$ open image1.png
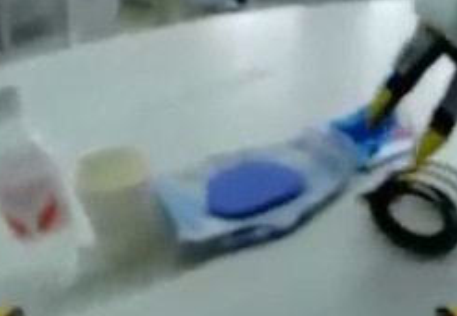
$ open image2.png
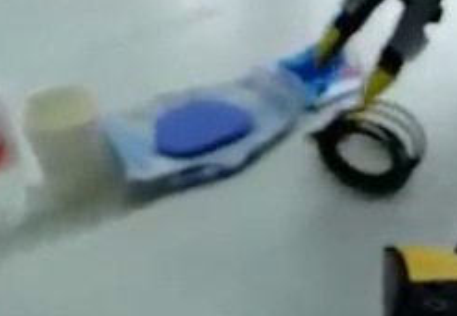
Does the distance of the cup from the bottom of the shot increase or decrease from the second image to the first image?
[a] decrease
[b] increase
[a] decrease
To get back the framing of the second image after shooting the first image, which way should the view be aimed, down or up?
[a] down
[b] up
[a] down
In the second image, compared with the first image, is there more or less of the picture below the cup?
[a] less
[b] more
[b] more
